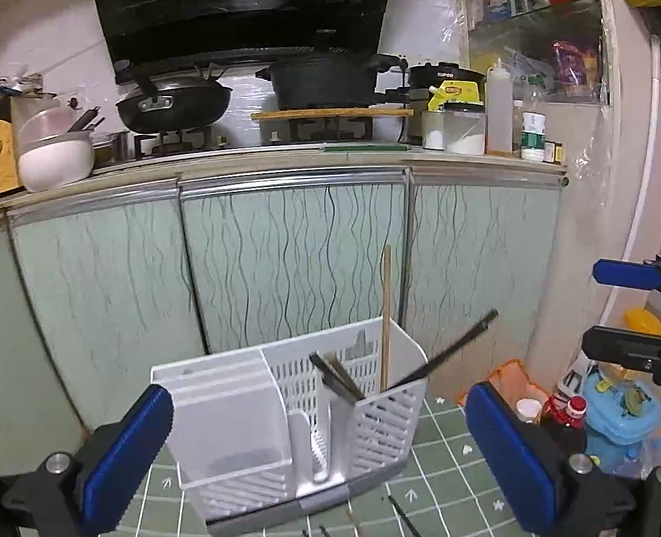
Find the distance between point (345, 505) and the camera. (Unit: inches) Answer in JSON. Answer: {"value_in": 13.1}
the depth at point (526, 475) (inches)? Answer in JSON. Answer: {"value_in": 2.6}
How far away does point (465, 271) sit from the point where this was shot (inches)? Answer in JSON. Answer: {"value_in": 30.6}
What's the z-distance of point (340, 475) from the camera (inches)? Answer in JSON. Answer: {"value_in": 12.8}
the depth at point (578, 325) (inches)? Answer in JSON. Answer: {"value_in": 28.9}
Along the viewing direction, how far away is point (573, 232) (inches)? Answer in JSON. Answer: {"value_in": 29.1}
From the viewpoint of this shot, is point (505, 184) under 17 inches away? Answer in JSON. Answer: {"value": false}
